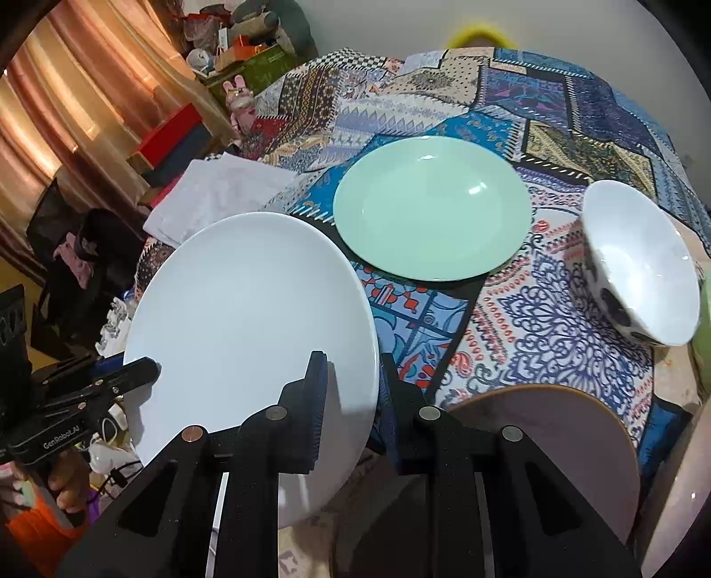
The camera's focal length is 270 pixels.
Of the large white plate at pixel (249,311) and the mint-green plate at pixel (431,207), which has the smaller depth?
large white plate

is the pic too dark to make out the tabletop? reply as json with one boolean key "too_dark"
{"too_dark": false}

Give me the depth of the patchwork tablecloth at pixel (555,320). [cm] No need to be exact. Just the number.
14

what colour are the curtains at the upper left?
orange-gold with brown

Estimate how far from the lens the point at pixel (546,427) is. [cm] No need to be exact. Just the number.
11

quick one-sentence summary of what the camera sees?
A black gripper is over a table with a patchwork-patterned cloth holding several plates and bowls, with curtains and assorted clutter off to the left.

